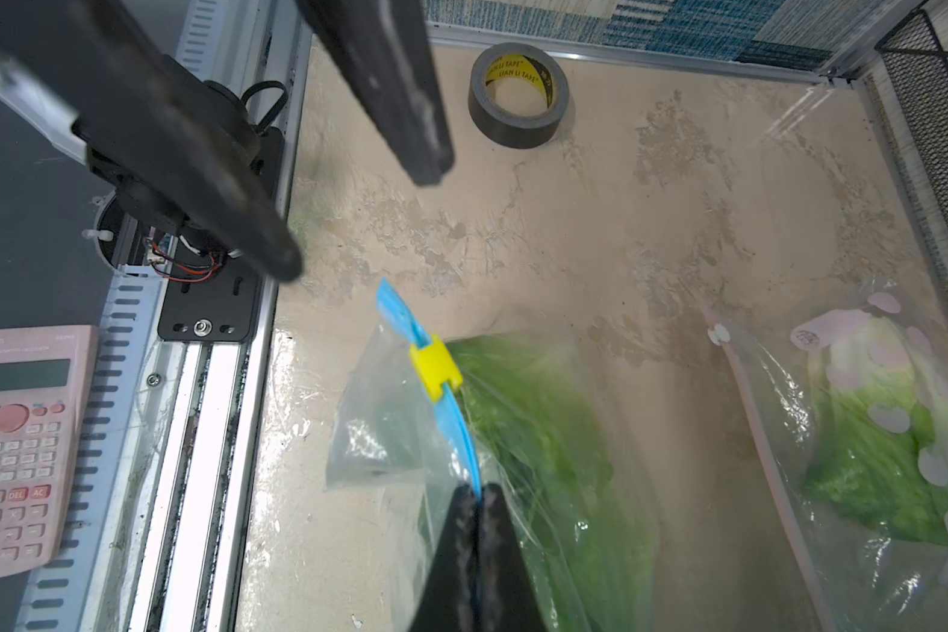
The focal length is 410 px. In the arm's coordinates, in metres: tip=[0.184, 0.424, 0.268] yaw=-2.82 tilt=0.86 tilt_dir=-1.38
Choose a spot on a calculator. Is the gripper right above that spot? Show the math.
Calculator: at (21, 372)
Going straight down, the gripper lands at: (429, 478)
Offset right in the picture ≈ -0.301 m
Offset up in the picture ≈ 0.064 m
Picture right, in the arm's axes = (cos(yaw), sin(yaw)) = (cos(-2.82), sin(-2.82)) = (-0.949, -0.316)
Picture up, in the arm's axes = (-sin(yaw), cos(yaw)) = (0.316, -0.949)
Move = offset right × picture right + offset up × picture up = -0.301 × (-0.949, -0.316) + 0.064 × (0.316, -0.949) = (0.306, 0.034) m
Goal = tip + move = (0.184, 0.424) + (0.306, 0.034) = (0.490, 0.458) m
Length of the move = √(0.306² + 0.034²) = 0.308 m
Lined up (within 0.02 m)? 0.308 ≥ 0.02, so no
